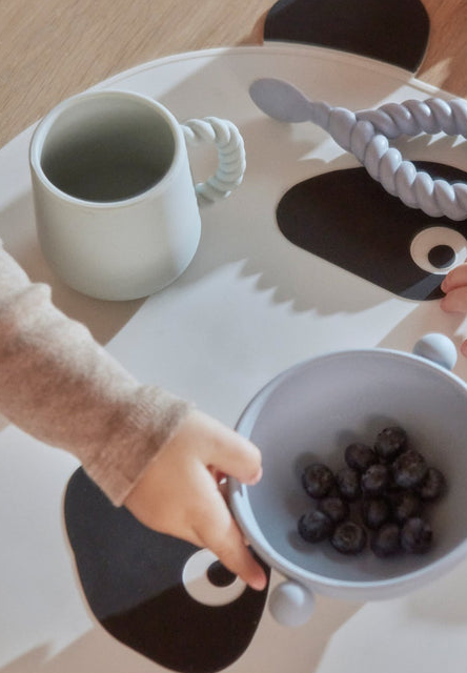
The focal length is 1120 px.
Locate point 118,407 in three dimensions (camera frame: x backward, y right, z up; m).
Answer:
(-0.56, -0.06, -0.04)

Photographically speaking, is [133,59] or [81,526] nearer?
[81,526]

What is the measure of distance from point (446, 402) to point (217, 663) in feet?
0.60

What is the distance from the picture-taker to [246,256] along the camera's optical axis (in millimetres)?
703

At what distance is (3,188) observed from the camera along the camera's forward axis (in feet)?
2.41

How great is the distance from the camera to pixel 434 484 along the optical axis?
0.57 metres

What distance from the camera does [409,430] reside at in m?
0.59

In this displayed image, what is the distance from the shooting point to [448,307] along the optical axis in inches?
26.2

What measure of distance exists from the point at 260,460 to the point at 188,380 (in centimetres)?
11

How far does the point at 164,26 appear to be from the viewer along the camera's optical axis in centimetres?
80

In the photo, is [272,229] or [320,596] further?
[272,229]

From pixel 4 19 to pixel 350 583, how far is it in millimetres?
503

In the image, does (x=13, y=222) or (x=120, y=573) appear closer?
(x=120, y=573)

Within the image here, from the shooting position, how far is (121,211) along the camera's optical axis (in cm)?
60

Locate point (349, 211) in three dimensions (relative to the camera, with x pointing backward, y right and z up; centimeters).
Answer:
(-71, 7, 8)

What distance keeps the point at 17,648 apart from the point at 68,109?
11.5 inches

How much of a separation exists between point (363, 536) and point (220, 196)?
248mm

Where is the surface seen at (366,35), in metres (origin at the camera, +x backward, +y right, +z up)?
(-0.78, 0.09, 0.21)

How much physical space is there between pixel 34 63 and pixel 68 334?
0.29m

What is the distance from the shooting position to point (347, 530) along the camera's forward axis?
1.87 feet

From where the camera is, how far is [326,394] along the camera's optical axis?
0.59 meters
